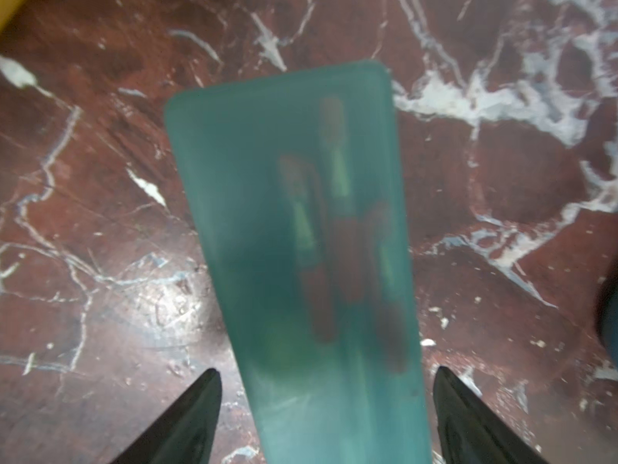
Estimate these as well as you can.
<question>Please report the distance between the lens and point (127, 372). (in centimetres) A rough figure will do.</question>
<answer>11 cm.</answer>
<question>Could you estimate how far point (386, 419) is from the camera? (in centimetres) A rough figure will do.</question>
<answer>11 cm.</answer>
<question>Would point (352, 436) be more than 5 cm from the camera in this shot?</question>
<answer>Yes.</answer>
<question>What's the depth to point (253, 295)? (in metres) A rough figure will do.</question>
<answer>0.09 m.</answer>
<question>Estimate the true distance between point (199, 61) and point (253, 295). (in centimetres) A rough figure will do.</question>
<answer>8 cm.</answer>
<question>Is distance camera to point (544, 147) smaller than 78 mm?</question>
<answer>No.</answer>
